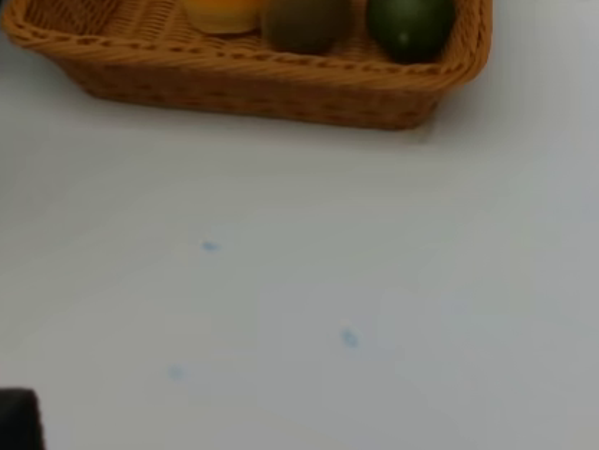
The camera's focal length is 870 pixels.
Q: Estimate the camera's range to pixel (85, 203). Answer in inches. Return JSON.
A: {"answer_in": 20.9}
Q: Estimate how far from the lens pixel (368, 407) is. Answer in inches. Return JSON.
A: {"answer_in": 17.2}
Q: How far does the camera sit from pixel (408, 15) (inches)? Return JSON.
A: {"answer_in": 22.4}
